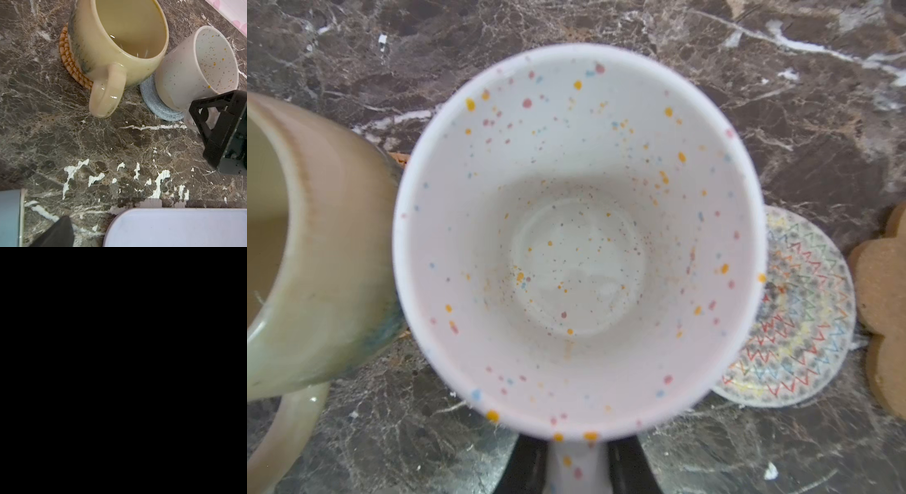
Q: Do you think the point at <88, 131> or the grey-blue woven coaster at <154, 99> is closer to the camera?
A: The point at <88, 131>
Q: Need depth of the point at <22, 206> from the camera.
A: ~17.4 cm
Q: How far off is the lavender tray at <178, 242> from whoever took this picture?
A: ~26.4 cm
